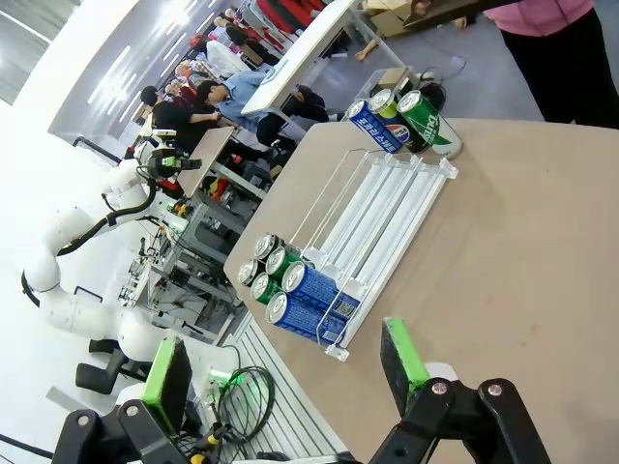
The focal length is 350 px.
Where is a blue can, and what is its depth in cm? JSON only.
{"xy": [358, 113], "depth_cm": 66.7}
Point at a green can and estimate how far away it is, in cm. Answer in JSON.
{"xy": [416, 108], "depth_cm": 52.8}
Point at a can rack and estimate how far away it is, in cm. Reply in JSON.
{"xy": [360, 253], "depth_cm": 65.1}
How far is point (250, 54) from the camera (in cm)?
433.6
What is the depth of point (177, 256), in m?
2.688
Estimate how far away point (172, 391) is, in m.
0.107
